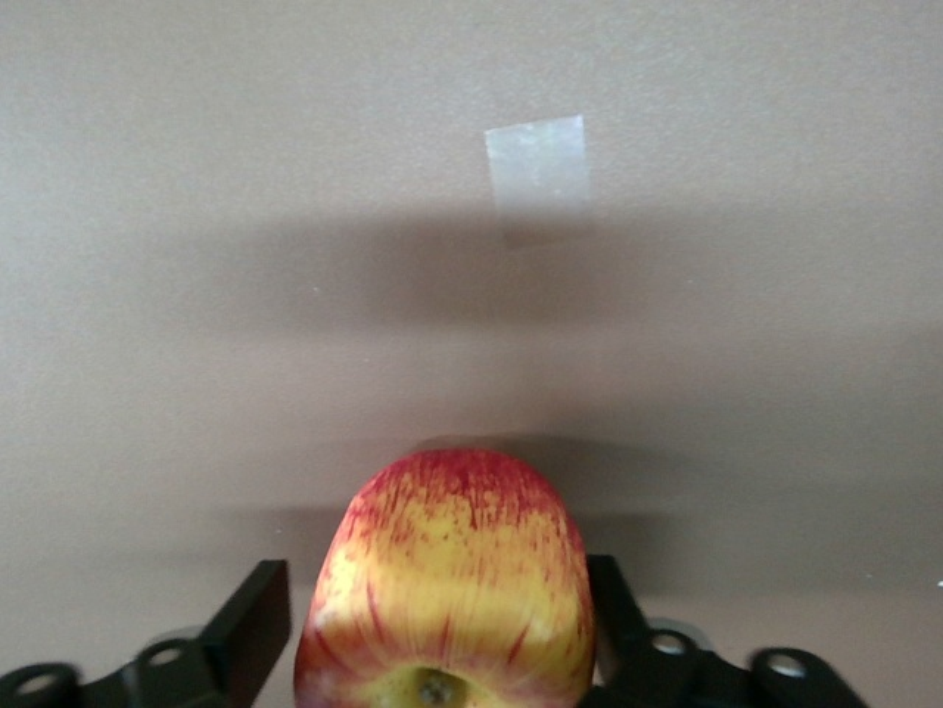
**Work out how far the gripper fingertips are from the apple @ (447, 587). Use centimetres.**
Roughly 5.6 centimetres.

